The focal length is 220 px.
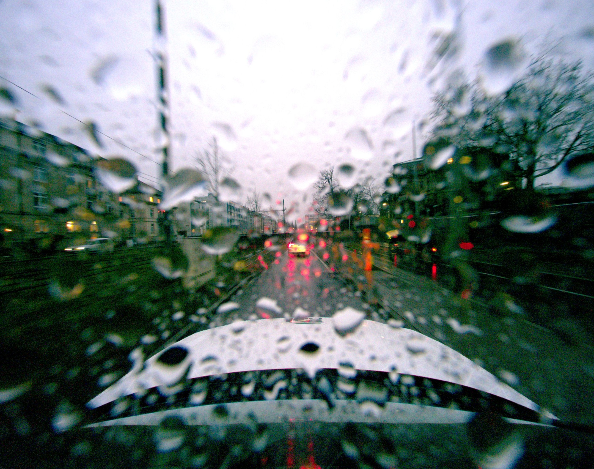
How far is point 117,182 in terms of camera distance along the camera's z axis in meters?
45.5

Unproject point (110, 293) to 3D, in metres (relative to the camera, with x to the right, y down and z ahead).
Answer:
(-4.92, 1.54, 5.72)

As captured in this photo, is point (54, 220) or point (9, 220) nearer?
point (9, 220)

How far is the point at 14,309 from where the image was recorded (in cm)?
491

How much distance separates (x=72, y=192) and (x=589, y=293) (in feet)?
174

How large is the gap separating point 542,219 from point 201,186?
1605cm

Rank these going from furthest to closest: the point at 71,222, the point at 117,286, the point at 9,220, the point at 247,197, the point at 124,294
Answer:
the point at 71,222 → the point at 9,220 → the point at 247,197 → the point at 117,286 → the point at 124,294

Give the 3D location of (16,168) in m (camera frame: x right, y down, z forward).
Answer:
(-37.56, -8.45, 29.37)

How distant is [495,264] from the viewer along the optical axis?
9.15m

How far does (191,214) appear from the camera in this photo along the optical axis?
7456 centimetres

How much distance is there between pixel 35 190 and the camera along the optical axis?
3149cm

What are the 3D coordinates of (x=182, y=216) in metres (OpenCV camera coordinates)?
(-39.32, -5.60, 73.78)

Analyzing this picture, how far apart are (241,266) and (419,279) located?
21.1ft

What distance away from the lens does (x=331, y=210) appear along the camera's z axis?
68953 mm

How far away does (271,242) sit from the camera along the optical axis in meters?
19.6

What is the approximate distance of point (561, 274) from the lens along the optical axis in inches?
268

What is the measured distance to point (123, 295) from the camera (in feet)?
18.5

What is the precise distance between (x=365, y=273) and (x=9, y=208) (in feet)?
148

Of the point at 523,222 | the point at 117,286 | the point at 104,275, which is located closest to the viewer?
the point at 117,286

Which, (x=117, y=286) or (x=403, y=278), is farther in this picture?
(x=117, y=286)

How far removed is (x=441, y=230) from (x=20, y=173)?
2007 inches

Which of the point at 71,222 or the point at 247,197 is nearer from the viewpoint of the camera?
the point at 247,197

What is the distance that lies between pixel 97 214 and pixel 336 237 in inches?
1682
